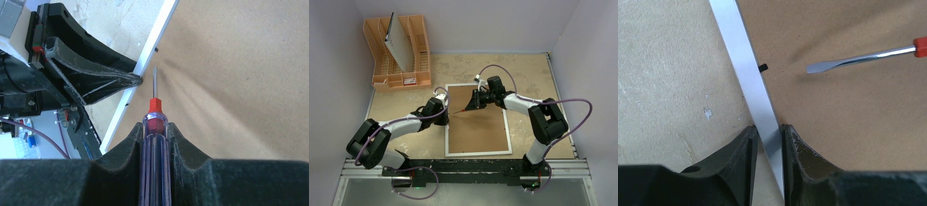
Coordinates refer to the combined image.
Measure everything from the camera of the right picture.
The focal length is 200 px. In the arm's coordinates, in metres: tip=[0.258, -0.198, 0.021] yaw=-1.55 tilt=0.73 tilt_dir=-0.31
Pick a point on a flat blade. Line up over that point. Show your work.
Flat blade: pixel (821, 67)
Going straight down, the gripper lands at: (769, 128)
Offset right in the picture ≈ 0.035 m
Offset up in the picture ≈ 0.045 m
Picture right, in the arm's axes = (cos(yaw), sin(yaw)) = (cos(-1.55), sin(-1.55)) = (0.021, -1.000)
Picture up, in the arm's axes = (-sin(yaw), cos(yaw)) = (1.000, 0.021)
Move = offset right × picture right + offset up × picture up = 0.035 × (0.021, -1.000) + 0.045 × (1.000, 0.021) = (0.046, -0.034) m
New position = tip + move = (0.258, -0.198) + (0.046, -0.034) = (0.304, -0.232) m
Length of the move = √(0.046² + (-0.034)²) = 0.057 m
Already lined up (within 0.02 m)? 0.057 ≥ 0.02, so no
